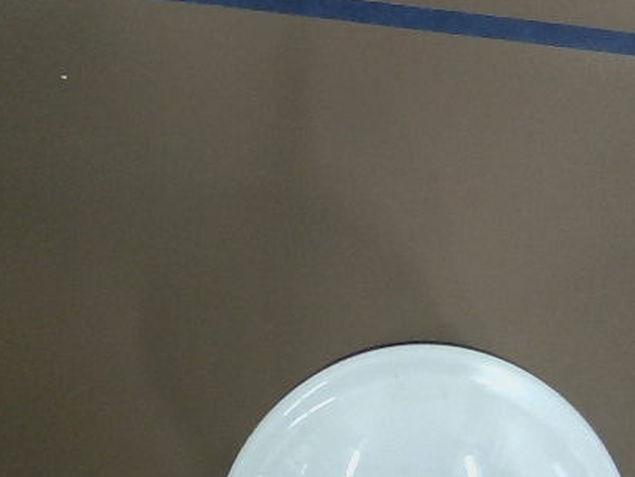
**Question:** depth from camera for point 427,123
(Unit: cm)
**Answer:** 30.5 centimeters.

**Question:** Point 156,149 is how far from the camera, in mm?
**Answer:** Estimated at 316 millimeters.

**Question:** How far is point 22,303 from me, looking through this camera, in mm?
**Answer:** Point 22,303 sits about 317 millimeters away.

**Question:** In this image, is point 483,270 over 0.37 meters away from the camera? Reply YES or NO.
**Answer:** NO

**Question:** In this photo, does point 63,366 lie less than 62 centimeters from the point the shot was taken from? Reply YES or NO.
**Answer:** YES

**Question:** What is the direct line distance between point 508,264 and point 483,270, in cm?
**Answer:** That's roughly 1.1 centimeters.

